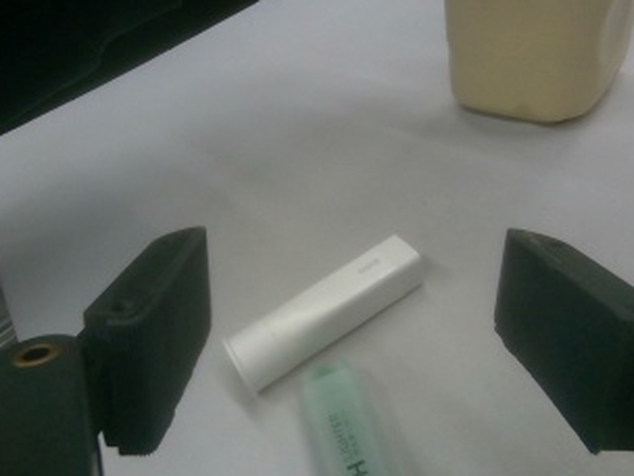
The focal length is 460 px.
[INFO] length of the white tube at (326, 310): 0.087 m
[INFO] the white tube at (326, 310) distance to camera: 0.183 m
[INFO] the white tube at (326, 310) aperture needed: 0.024 m
[INFO] straight-line distance the pale green highlighter at (353, 431) to the white tube at (326, 310): 0.048 m
